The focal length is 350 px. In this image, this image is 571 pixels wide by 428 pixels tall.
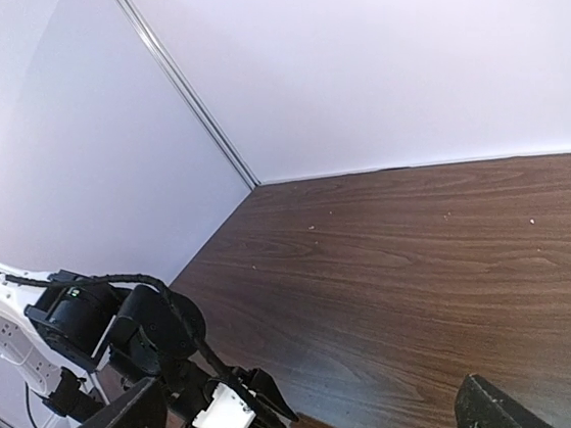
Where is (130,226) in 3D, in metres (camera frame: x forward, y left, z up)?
(0.843, 0.405, -0.031)

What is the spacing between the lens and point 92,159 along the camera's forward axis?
780 mm

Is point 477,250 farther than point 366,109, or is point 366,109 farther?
point 366,109

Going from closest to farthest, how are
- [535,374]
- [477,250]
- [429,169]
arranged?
[535,374], [477,250], [429,169]

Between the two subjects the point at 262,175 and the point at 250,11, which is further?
the point at 262,175

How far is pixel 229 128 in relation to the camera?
987 millimetres

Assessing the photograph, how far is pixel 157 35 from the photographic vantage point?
0.862 metres

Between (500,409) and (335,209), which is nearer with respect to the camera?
(500,409)

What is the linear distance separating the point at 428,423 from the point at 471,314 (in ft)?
0.450

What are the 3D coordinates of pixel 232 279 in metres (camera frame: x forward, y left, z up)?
(0.706, 0.111, -0.135)

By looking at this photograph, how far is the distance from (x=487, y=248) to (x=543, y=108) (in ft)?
0.879

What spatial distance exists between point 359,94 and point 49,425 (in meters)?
1.072

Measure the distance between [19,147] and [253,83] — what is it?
1.961 feet

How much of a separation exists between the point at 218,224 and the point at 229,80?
420mm

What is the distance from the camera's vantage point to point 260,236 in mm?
781

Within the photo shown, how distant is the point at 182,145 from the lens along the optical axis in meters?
0.960

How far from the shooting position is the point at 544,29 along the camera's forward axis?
35.6 centimetres

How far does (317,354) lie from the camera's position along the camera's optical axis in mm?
434

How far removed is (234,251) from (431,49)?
0.590 meters

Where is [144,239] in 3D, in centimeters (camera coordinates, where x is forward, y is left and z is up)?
(86.5, 37.3, -6.6)

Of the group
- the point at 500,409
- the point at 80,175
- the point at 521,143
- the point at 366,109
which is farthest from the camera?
the point at 80,175

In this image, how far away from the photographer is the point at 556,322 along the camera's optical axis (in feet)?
0.892

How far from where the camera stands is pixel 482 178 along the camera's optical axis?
51.2 centimetres
